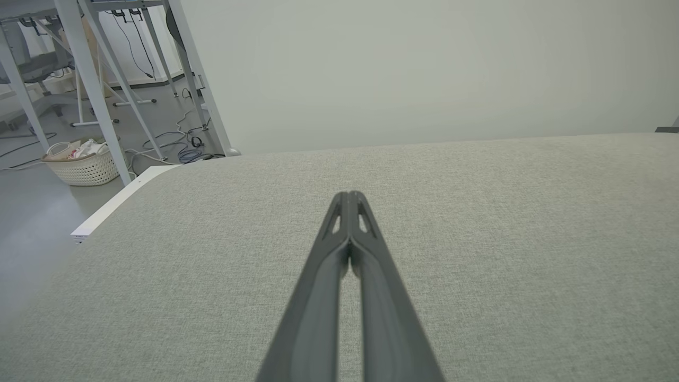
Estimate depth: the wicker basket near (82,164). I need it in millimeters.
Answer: 1127 mm.
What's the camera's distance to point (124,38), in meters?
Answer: Maybe 2.227 m.
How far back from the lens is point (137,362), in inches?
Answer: It's roughly 8.0 in from the lens.
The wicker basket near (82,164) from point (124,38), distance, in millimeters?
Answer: roughly 1797 mm
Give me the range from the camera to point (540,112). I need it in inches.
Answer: Point (540,112) sits about 24.6 in away.
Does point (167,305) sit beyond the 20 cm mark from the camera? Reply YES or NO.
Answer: YES
